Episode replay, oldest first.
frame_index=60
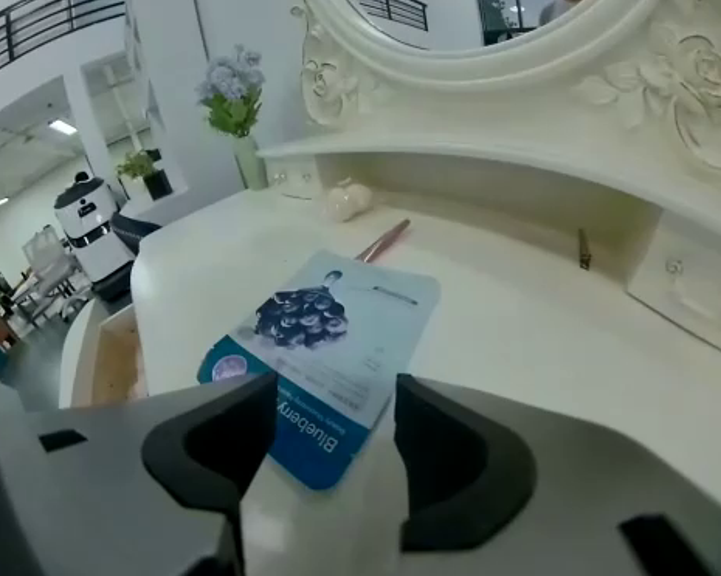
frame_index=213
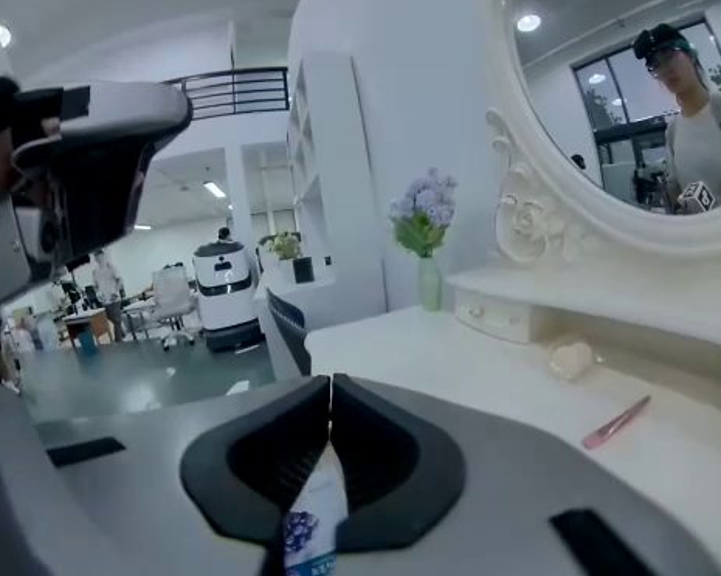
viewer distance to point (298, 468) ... 8.5 cm
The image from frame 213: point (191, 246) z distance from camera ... 367.4 cm
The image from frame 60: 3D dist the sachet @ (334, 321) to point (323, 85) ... 40.3 cm
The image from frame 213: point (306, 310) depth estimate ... 103.9 cm
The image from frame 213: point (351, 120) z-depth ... 91.8 cm
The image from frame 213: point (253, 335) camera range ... 222.9 cm
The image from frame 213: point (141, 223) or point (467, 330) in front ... point (467, 330)
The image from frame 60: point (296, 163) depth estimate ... 33.3 cm
